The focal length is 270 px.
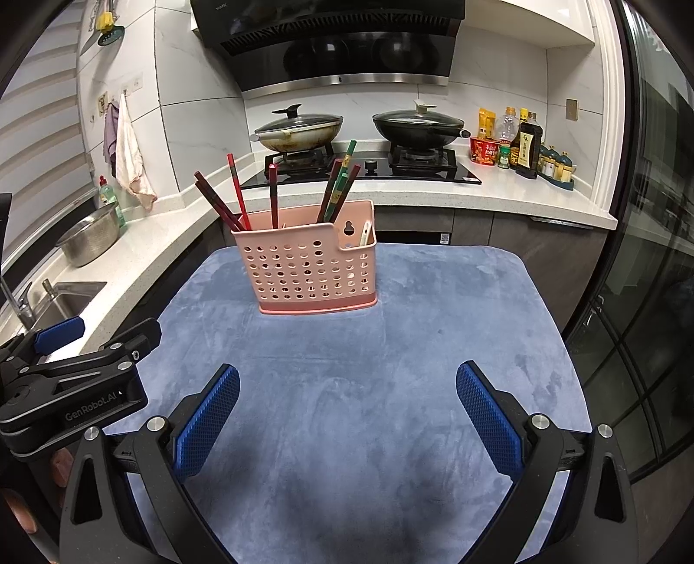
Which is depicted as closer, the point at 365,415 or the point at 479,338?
the point at 365,415

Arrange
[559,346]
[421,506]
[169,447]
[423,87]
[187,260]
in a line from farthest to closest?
[423,87], [187,260], [559,346], [421,506], [169,447]

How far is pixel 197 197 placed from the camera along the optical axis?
76.3 centimetres

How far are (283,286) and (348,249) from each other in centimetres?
11.0

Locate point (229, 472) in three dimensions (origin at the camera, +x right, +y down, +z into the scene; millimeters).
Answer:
(-130, 197, 222)

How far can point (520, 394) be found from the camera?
0.870ft

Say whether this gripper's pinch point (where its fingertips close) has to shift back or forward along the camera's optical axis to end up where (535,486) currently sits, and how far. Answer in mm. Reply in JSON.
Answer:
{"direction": "back", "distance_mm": 91}

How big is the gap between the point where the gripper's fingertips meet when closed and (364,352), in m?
0.22

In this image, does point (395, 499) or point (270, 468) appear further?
point (270, 468)

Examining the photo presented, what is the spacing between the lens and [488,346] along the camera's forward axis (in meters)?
0.33

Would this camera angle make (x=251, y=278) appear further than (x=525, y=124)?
No

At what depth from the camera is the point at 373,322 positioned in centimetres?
38.3

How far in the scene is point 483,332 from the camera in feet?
1.14

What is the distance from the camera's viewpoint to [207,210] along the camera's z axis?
66.9 cm

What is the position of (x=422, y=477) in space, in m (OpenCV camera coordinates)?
(0.073, 0.185, 0.213)

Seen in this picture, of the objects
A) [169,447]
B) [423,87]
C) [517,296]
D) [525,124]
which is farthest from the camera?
[423,87]

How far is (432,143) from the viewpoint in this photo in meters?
0.75

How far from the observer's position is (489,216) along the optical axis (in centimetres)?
65.8

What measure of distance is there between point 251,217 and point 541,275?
89.0 cm

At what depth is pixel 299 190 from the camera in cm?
70.0

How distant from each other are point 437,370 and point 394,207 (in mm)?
489

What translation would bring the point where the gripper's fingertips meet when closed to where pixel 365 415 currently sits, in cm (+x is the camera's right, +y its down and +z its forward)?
(1.8, 10.0, 14.6)

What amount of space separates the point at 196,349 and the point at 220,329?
51mm

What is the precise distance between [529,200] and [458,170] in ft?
0.88

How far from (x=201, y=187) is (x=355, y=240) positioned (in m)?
0.23

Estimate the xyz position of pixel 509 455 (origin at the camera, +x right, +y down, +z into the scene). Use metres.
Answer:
(0.047, 0.048, 0.058)

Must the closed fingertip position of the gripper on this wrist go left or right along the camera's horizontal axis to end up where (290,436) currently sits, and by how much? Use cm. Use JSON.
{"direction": "left", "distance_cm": 6.5}
